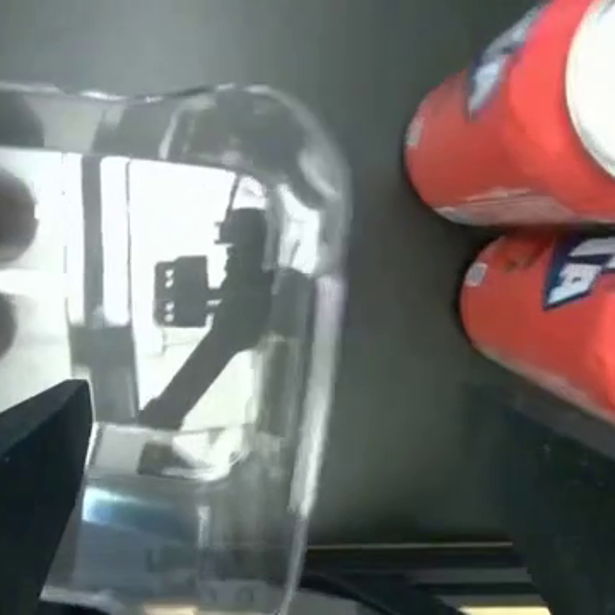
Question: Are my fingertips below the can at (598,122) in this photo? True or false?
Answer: True.

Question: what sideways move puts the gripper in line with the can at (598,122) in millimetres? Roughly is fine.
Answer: Right: 72 mm.

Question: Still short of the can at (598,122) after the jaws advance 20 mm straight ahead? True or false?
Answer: True.

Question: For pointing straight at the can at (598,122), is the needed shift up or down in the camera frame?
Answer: Up.

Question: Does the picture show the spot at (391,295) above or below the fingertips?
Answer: Above.

